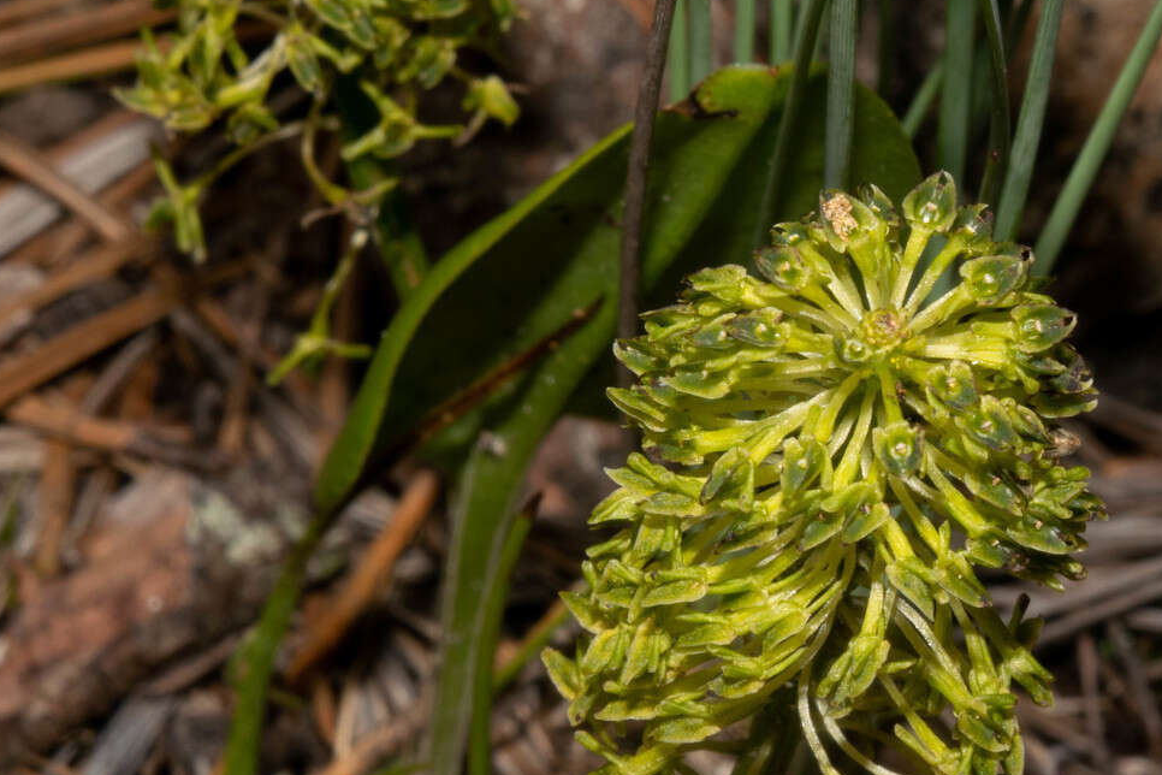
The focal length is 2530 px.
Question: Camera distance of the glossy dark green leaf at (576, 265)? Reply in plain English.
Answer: Its depth is about 0.193 m.

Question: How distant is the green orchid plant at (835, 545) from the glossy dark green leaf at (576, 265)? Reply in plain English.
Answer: 0.047 m or so.

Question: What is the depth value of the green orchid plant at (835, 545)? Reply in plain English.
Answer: The depth is 0.156 m.

